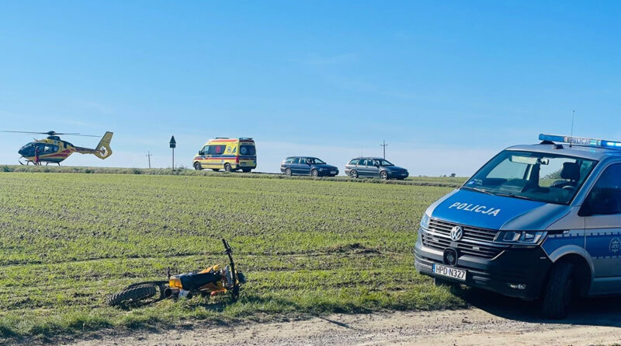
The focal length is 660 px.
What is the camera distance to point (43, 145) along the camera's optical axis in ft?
189

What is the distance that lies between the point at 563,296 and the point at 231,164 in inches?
1703

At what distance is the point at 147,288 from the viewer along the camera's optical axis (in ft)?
26.8

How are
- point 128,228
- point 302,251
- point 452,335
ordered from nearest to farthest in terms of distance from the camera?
point 452,335 < point 302,251 < point 128,228

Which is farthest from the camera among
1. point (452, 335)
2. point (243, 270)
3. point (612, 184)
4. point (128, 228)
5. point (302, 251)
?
point (128, 228)

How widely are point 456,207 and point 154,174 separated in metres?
37.5

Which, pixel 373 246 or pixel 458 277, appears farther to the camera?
pixel 373 246

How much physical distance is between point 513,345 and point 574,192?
256cm

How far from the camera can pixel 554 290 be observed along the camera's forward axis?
8211 millimetres

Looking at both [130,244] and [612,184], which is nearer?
[612,184]

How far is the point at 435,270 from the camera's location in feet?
28.8

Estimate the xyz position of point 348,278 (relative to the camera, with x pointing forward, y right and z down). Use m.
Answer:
(10.11, 0.59, 1.63)

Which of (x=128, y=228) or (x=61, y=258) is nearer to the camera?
(x=61, y=258)

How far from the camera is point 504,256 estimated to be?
26.5ft

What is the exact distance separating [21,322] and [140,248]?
5.47m

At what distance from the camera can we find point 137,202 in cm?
2269

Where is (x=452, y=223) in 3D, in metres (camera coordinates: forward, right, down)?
(8.56, 1.85, 0.66)

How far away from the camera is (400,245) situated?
13898 mm

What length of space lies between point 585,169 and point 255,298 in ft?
15.7

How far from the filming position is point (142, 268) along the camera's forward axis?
412 inches

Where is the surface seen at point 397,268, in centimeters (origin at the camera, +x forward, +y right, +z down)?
(1120, 148, 163)

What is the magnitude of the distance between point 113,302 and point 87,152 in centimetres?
5957

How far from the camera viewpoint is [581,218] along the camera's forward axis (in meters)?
8.38
